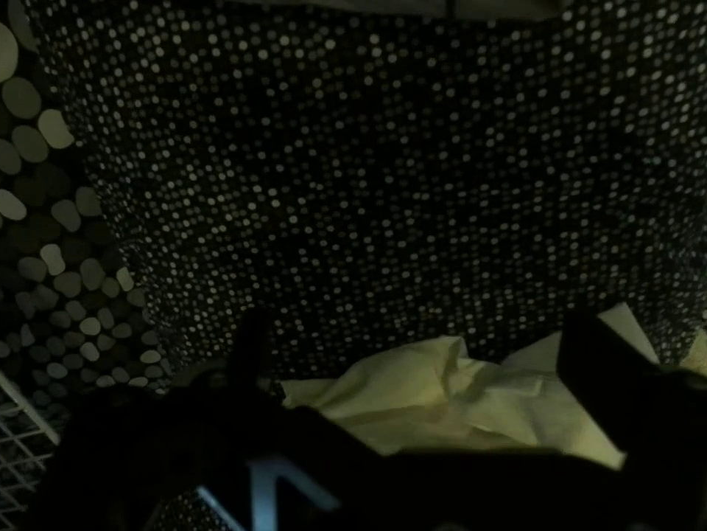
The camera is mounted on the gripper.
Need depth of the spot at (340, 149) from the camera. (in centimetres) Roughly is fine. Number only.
29

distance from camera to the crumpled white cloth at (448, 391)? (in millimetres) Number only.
350

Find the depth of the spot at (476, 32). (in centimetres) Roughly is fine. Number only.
27

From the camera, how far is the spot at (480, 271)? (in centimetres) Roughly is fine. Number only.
33

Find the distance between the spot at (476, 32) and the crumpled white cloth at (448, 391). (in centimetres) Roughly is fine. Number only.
21

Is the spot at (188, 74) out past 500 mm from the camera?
no

